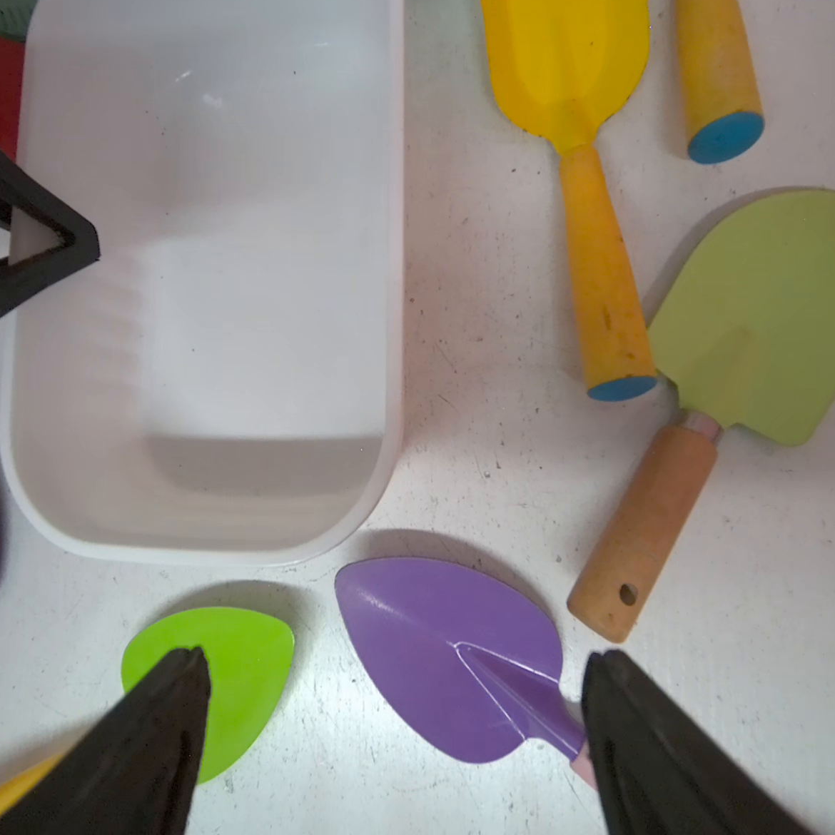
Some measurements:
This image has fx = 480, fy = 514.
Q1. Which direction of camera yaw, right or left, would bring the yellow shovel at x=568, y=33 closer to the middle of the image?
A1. right

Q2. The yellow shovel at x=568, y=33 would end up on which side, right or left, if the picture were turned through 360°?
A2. right

